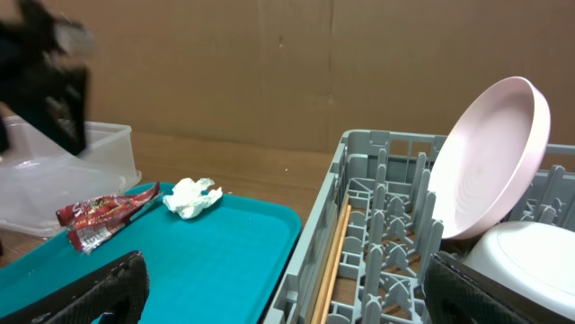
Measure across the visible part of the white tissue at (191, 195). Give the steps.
Physical size ≈ 7.0 cm
Edges: (173, 211), (211, 180)
Size in pixels = √((211 - 173)² + (211 - 180)²) = 49 px
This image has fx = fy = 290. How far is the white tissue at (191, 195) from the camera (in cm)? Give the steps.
Depth = focal length × physical size / size in pixels = 290 × 7.0 / 49 = 41.4 cm
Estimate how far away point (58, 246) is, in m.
0.375
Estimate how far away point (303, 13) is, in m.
0.539
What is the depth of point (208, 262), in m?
0.349
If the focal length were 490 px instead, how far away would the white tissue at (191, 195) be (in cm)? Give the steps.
Depth = focal length × physical size / size in pixels = 490 × 7.0 / 49 = 70.0 cm
